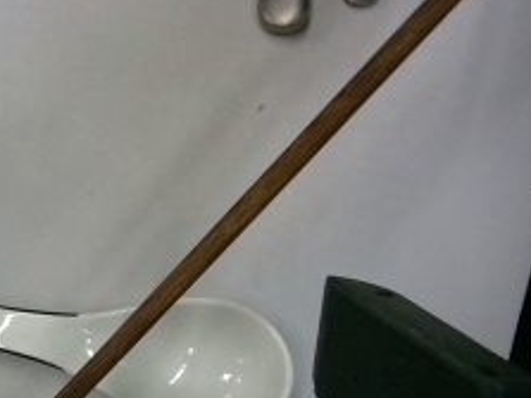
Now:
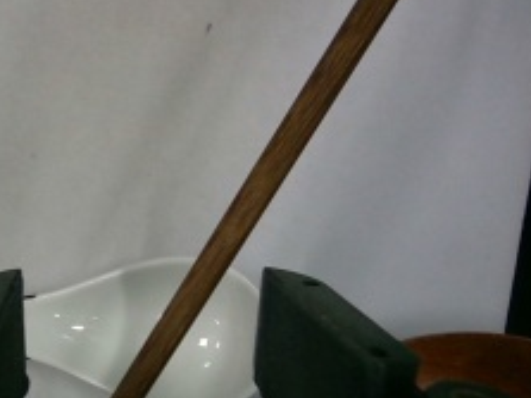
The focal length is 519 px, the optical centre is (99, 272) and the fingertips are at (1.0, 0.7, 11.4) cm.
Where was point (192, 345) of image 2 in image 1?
[214, 378]
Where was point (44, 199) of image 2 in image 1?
[94, 231]
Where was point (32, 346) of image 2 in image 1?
[65, 359]
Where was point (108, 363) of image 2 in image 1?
[138, 386]
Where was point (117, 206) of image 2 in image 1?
[160, 247]
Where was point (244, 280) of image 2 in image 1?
[267, 325]
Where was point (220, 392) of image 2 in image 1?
out of view
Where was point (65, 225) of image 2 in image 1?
[110, 257]
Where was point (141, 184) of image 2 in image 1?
[184, 231]
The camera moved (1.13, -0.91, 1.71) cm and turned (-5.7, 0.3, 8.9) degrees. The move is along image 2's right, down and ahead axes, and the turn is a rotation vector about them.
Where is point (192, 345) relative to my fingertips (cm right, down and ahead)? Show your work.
Match in image 1: (214, 378)
Lens distortion: small
Corrected for the turn = (214, 378) rotated by (5.7, -0.3, -8.9) degrees = (220, 307)
Disparity in y = 307 − 345 = -38 px
Pixels from centre = 307 − 272 = 35 px
Depth = (focal length × move down − pixels from centre × move ahead) / disparity = (519 × (-0.91) − 35 × 1.71) / (-38) = (-472.29 − 59.85) / (-38) = -532.14 / (-38) = 14.0 cm
Right of the camera = (x − centre x) × depth / focal length = (192 − 99) × 14.0 / 519 = 2.5 cm
Down from the camera = (y − centre y) × depth / focal length = (345 − 272) × 14.0 / 519 = 2.0 cm
From the fingertips = (right, down, depth) − fingertips = (2.5, 2.0, 14.0) − (1.0, 0.7, 11.4) = (1.5, 1.3, 2.6) cm
Between the fingers? no
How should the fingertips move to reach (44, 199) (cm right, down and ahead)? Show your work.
Match in image 1: (94, 231)
Lens distortion: small
Corrected for the turn = (94, 231) rotated by (5.7, -0.3, -8.9) degrees = (81, 180)
Disparity in x = 81 − 44 = 37 px
Pixels from centre = 81 − 99 = -18 px
Depth = (focal length × move right − pixels from centre × move ahead) / disparity = (519 × 1.13 − (-18) × 1.71) / 37 = (586.47 − (-30.78)) / 37 = 617.25 / 37 = 16.7 cm
Right of the camera = (x − centre x) × depth / focal length = (44 − 99) × 16.7 / 519 = -1.8 cm
Down from the camera = (y − centre y) × depth / focal length = (199 − 272) × 16.7 / 519 = -2.3 cm
From the fingertips = (right, down, depth) − fingertips = (-1.8, -2.3, 16.7) − (1.0, 0.7, 11.4) = (-2.8, -3.0, 5.3) cm
Between the fingers? no
